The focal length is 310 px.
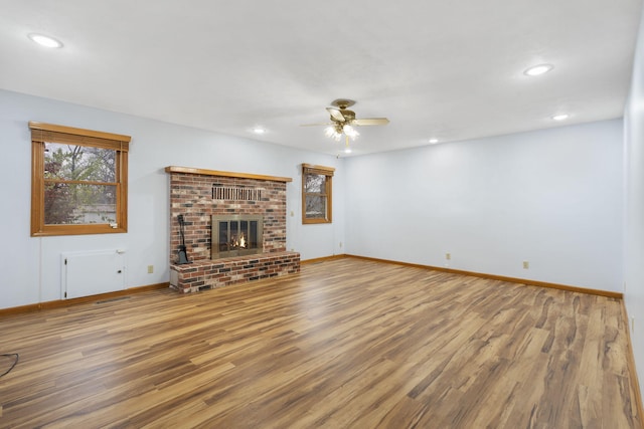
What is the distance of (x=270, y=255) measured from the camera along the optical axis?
5.69 metres

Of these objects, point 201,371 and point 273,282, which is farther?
point 273,282

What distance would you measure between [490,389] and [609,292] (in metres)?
3.66

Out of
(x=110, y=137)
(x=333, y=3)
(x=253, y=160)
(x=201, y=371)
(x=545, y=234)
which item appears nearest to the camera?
(x=333, y=3)

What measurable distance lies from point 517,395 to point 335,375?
121 centimetres

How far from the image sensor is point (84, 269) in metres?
3.97

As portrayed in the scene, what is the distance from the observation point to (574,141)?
4.62m

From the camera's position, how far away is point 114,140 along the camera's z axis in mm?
4215

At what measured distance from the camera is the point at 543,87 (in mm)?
3268

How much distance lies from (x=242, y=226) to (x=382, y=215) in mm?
3168

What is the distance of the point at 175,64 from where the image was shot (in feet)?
9.26

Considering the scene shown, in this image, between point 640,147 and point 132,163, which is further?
point 132,163

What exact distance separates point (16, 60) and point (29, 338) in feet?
8.27

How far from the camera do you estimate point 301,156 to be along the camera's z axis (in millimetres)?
6746

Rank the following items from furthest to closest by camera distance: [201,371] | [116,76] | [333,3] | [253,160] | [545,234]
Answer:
[253,160]
[545,234]
[116,76]
[201,371]
[333,3]

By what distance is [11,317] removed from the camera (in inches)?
135

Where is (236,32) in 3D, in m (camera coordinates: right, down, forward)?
(-0.63, -1.34, 2.30)

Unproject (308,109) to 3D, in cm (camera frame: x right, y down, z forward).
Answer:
(-17, -135, 398)

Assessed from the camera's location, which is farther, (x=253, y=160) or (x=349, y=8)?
(x=253, y=160)

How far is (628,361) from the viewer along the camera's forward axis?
99.2 inches

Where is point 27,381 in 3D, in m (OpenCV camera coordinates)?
(-2.06, 1.17, 2.18)

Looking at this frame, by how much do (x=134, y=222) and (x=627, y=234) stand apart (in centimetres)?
612

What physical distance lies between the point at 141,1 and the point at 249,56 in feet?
2.84
